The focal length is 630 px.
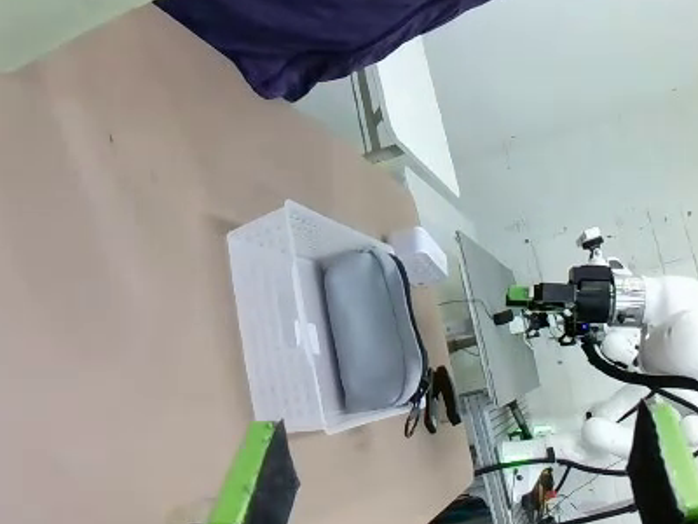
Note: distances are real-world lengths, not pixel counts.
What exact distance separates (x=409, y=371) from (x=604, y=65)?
108.41 inches

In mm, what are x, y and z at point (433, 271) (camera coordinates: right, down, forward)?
(143, 17, 1069)

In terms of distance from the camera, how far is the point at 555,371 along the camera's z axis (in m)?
3.298

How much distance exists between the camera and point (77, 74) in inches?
17.71

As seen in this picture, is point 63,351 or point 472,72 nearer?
point 63,351

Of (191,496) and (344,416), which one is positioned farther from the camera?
(344,416)

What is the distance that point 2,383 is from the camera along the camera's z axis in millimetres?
331

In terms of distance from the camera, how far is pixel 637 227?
3294 millimetres

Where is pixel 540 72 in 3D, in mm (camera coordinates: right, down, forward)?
(944, -946, 2955)

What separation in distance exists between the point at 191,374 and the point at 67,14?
0.295 metres

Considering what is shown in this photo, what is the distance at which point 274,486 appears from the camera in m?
0.130

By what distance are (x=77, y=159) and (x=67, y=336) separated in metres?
0.132

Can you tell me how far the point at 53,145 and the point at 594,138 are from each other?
352.2cm

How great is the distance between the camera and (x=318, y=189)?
0.844 metres

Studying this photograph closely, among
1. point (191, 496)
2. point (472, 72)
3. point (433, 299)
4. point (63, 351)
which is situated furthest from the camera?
point (472, 72)

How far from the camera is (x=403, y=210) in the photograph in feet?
3.921

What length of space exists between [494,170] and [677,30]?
138.4 centimetres

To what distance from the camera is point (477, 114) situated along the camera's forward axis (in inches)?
130.25

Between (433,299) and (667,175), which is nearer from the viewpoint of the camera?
(433,299)

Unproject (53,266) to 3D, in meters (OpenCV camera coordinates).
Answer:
(-0.198, 0.004, 0.393)

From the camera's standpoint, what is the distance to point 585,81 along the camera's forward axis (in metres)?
3.055

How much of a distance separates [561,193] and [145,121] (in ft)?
10.813

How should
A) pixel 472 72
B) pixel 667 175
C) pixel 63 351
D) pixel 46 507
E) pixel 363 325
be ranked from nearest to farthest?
1. pixel 46 507
2. pixel 63 351
3. pixel 363 325
4. pixel 472 72
5. pixel 667 175
